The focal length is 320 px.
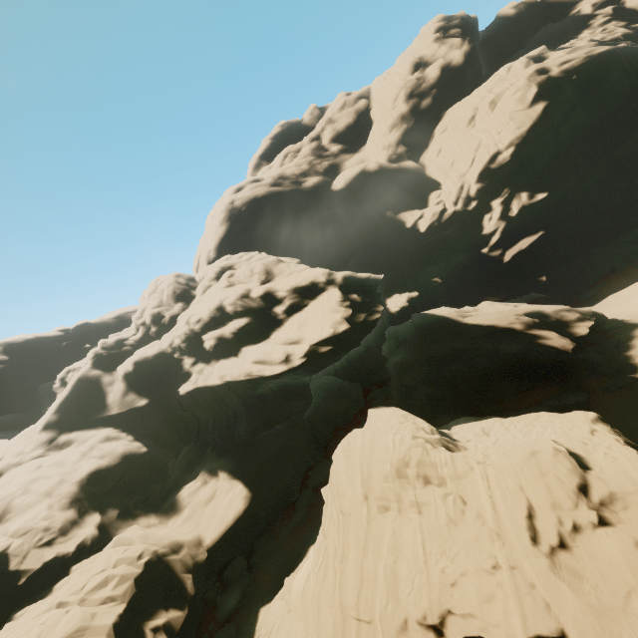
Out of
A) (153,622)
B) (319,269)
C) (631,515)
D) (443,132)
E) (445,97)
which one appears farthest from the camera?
(445,97)

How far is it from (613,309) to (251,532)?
47.4m

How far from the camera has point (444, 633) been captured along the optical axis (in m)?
9.19

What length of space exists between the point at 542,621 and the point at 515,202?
61086mm

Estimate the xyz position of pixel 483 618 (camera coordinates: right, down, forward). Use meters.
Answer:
(4.62, 8.39, 8.93)

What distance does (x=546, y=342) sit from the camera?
27141mm

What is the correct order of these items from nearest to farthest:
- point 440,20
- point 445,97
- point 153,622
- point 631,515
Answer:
point 631,515
point 153,622
point 445,97
point 440,20

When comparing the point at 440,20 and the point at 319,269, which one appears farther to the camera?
the point at 440,20

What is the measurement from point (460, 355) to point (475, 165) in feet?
139

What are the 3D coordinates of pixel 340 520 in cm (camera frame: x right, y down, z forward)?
(102, 960, 1517)

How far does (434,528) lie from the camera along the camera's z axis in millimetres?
11953

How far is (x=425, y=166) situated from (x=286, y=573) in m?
73.1

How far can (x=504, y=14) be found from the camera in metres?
76.1

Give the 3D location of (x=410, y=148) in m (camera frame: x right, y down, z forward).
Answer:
(20.71, -38.82, 72.44)

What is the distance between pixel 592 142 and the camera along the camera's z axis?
169 feet

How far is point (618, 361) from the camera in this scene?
2686 centimetres

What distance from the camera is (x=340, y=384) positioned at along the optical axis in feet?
151

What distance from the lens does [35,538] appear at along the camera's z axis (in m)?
20.1

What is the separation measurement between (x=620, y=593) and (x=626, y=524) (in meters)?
2.37

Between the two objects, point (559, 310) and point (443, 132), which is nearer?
point (559, 310)

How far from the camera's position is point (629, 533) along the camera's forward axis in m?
9.84

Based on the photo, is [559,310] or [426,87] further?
[426,87]

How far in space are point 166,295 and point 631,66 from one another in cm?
7774
